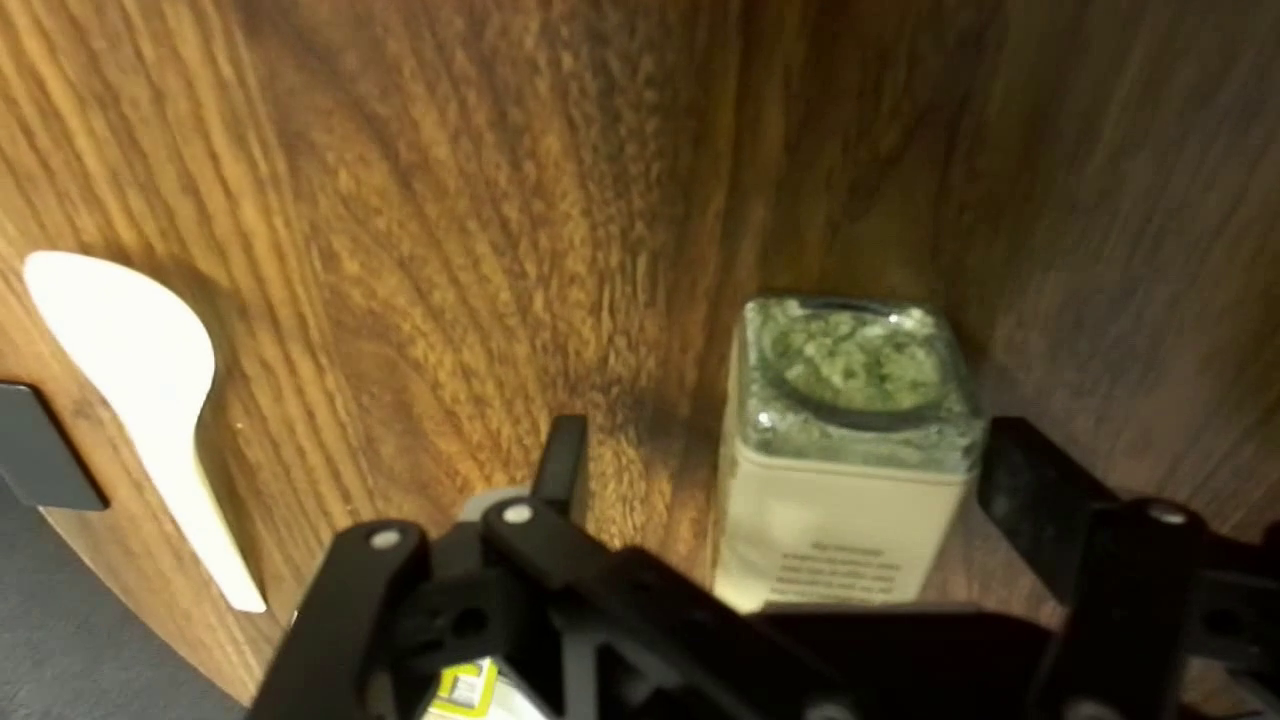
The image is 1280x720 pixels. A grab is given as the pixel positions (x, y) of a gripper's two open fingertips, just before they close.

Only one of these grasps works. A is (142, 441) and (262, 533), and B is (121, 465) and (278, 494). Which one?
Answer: B

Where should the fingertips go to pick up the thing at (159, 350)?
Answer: [[132, 454], [263, 466]]

